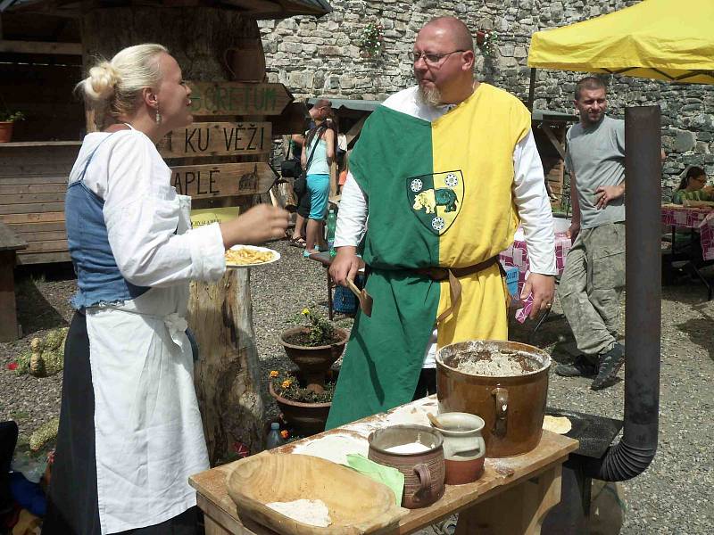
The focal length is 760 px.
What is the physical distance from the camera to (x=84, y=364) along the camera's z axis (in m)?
2.24

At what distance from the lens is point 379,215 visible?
2766 mm

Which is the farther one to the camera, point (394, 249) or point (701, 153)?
point (701, 153)

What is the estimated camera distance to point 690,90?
1277 cm

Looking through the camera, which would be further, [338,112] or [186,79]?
[338,112]

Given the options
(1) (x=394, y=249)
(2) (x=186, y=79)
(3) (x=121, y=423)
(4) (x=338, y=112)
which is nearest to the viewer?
(3) (x=121, y=423)

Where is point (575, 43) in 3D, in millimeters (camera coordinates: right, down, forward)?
(1943, -1998, 6762)

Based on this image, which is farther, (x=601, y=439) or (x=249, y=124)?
(x=249, y=124)

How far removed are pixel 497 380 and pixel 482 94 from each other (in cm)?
130

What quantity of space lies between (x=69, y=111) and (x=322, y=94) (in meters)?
4.35

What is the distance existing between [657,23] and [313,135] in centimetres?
467

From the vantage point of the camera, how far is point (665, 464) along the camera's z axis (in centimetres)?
406

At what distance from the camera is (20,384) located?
5.29m

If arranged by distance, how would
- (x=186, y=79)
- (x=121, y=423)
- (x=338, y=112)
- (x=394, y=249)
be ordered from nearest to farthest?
(x=121, y=423) → (x=394, y=249) → (x=186, y=79) → (x=338, y=112)

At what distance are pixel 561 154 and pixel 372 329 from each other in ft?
38.1

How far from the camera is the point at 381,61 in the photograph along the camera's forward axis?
13.4m

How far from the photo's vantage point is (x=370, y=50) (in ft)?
43.2

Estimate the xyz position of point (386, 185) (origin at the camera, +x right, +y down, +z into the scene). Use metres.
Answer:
(0.11, -0.30, 2.78)

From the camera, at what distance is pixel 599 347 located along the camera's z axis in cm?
523

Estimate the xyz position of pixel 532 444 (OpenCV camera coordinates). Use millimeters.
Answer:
(458, 462, 1982)

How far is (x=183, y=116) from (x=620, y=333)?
462 centimetres

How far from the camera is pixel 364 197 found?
2.89 metres

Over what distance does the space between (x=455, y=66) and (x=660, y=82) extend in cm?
1229
